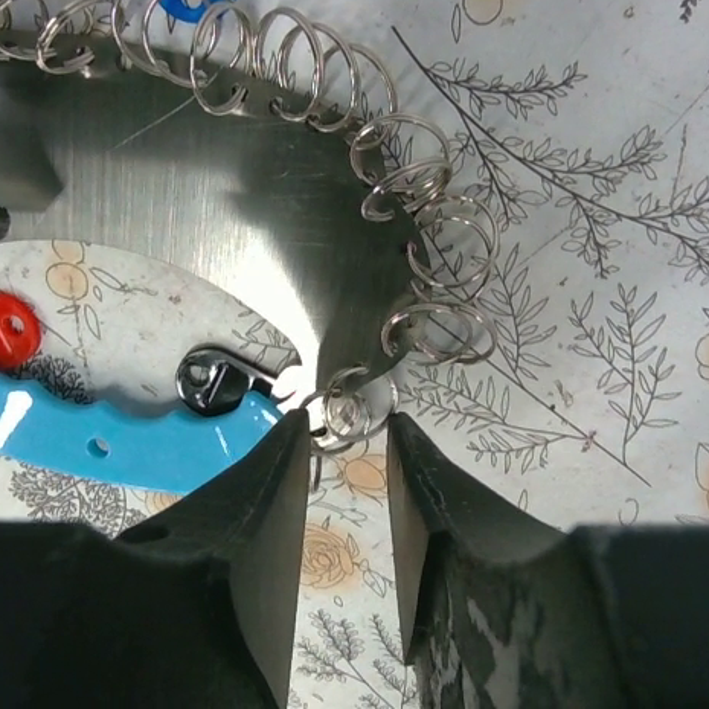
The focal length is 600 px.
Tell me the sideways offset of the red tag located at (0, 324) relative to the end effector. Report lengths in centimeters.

10.3 centimeters left

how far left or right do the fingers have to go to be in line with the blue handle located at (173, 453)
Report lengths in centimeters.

5.1 centimeters left

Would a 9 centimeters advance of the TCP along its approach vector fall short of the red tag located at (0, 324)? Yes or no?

no

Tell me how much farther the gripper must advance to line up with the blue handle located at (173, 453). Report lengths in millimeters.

roughly 7 millimeters

